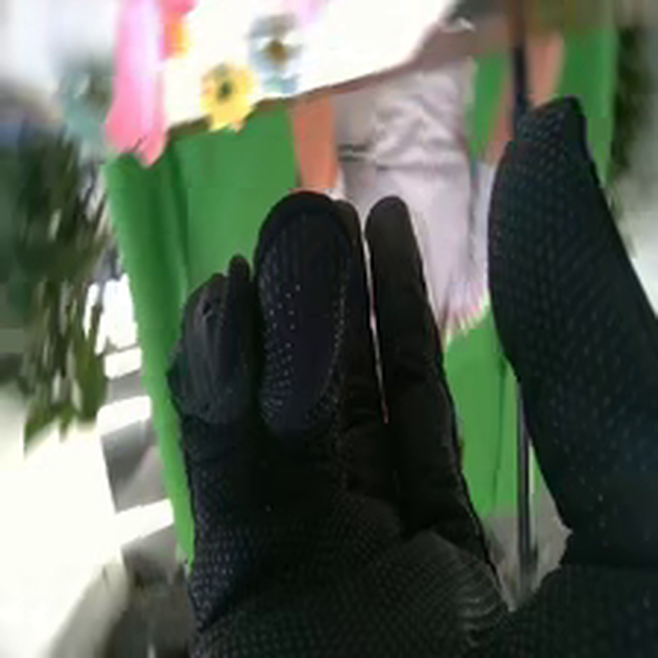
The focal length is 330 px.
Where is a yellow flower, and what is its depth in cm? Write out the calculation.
Pixel: (227, 95)
Edge pixels: (204, 96), (254, 96)
Apparent size = 254 - 204 = 50 px
Physical size ≈ 3.8 cm
Distance from the camera = focal length × physical size / apparent size = 330 × 3.8 / 50 = 25.1 cm
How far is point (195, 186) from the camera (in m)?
1.140
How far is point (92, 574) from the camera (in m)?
2.742
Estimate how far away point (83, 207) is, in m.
2.296
